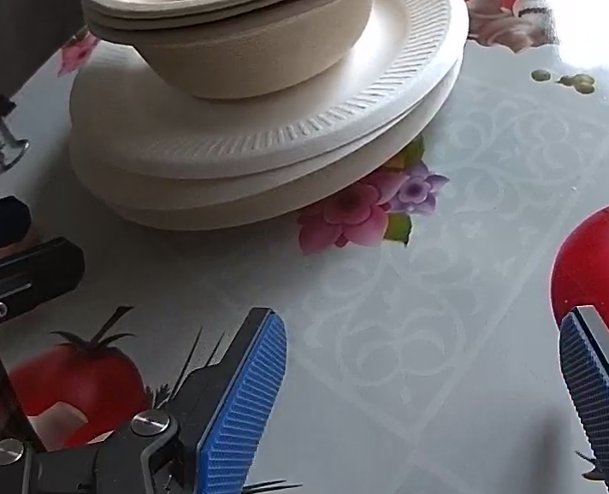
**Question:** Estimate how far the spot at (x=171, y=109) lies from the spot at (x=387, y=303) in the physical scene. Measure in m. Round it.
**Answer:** approx. 0.12 meters

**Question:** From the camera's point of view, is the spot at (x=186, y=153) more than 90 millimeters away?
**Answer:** yes

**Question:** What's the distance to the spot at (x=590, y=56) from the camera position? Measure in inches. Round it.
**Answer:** approx. 7 inches

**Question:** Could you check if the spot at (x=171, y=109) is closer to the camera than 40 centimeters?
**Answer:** yes

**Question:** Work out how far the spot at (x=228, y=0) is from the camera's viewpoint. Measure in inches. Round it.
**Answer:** approx. 5 inches

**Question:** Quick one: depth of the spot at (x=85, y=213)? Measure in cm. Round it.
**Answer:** approx. 22 centimeters

